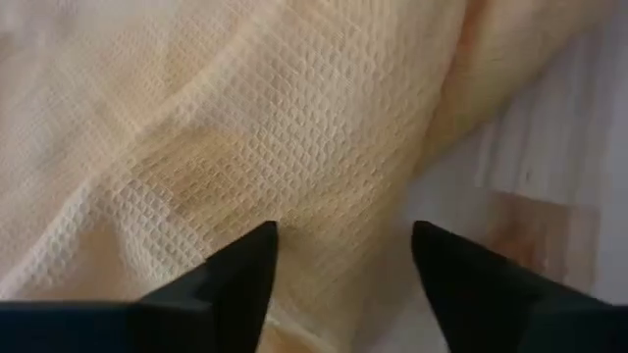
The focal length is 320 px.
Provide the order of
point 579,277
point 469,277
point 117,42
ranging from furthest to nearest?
point 117,42 > point 579,277 > point 469,277

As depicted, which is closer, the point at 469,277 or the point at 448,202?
the point at 469,277

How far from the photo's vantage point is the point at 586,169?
0.118m

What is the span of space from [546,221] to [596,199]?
1.9 cm

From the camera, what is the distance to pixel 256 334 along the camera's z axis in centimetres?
8.4

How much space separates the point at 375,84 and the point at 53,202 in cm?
16.3

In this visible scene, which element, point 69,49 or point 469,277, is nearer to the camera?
point 469,277

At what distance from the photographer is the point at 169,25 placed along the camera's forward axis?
0.155m

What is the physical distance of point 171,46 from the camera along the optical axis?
0.155 m

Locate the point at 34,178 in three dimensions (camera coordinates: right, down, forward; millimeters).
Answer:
(-142, 0, 159)

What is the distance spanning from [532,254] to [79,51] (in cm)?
23.0

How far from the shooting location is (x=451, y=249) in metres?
0.082

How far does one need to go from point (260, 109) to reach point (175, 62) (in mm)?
58

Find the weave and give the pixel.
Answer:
[246, 138]

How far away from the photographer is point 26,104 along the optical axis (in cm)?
16.6

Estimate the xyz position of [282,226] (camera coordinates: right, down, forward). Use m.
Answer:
(-0.014, 0.019, 0.129)

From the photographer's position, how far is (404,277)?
4.92 inches

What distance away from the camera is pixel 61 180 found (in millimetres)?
156
